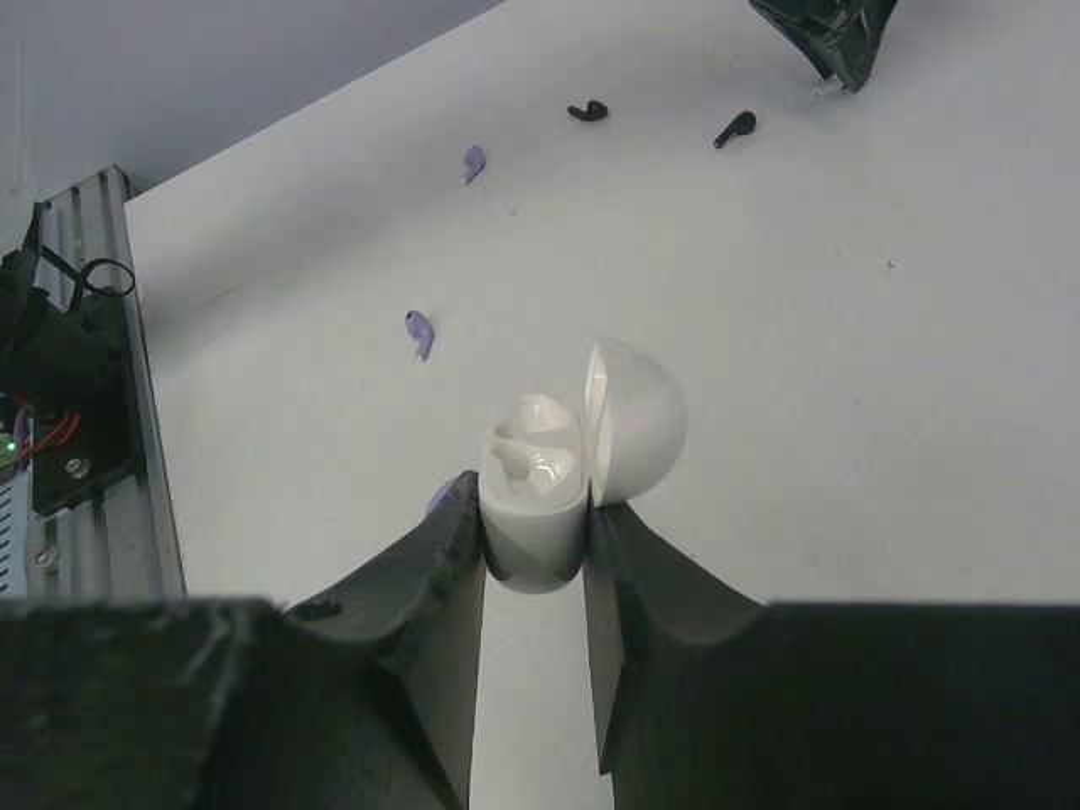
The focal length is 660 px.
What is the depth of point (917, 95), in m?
0.42
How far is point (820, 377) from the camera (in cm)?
32.2
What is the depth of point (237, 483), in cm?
37.7
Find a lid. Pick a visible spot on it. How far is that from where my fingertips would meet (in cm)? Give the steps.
Where the fingertips would meet: pixel (536, 487), depth ≈ 14.9 cm
Lid: pixel (635, 404), depth ≈ 12.1 cm
Forward = object depth − fingertip depth = 12.1 − 14.9 = -2.8 cm
Right of the fingertips ≈ 1.9 cm
Down from the fingertips ≈ -1.9 cm
Straight-line distance = √(forward² + right² + down²) = √((-2.8)² + 1.9² + (-1.9)²) = 3.9 cm
